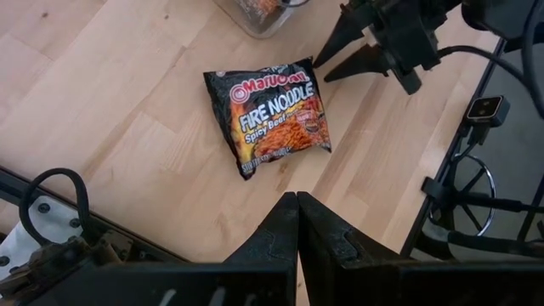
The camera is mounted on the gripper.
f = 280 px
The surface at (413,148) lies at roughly 44 cm from the camera.
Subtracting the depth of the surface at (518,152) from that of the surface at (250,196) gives -127 cm.
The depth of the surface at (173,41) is 32 cm.
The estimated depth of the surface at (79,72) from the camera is 29 cm.
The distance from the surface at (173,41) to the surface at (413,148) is 38 cm.
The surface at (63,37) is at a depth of 28 cm.
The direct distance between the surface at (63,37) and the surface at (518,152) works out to 215 cm.
